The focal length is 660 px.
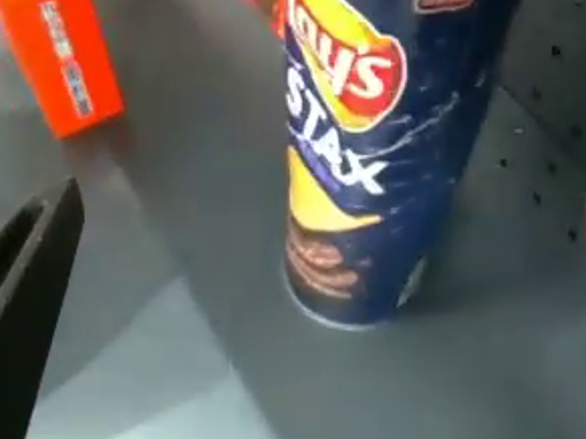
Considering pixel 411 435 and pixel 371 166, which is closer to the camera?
pixel 371 166

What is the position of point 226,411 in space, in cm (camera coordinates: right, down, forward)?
(-2.7, 7.9, 26.9)

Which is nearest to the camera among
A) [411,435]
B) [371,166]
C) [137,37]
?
[371,166]

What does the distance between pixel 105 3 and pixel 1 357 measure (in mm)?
355

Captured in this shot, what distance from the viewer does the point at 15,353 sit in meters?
0.093

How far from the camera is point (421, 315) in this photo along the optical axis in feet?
0.958

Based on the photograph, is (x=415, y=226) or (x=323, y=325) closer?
(x=415, y=226)

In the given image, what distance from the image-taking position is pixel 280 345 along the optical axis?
0.285 meters

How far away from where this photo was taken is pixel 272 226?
1.039 ft

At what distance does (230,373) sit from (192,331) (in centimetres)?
2.6

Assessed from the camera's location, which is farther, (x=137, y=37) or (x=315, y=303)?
(x=137, y=37)

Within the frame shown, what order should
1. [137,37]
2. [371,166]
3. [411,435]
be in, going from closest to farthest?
[371,166] < [411,435] < [137,37]

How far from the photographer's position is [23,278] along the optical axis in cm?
9.6

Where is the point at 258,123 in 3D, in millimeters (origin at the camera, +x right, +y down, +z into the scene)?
(-18, -51, 351)

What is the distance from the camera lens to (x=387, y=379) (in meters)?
0.277

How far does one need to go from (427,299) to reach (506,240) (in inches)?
1.90

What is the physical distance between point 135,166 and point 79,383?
0.375 ft

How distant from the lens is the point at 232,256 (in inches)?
12.13

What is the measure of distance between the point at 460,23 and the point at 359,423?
0.174 m

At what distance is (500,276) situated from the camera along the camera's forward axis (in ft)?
0.983

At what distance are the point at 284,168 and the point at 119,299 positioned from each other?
0.103 m

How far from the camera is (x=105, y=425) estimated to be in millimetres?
267

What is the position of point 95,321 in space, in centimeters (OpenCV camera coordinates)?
(-8.7, 4.5, 29.3)
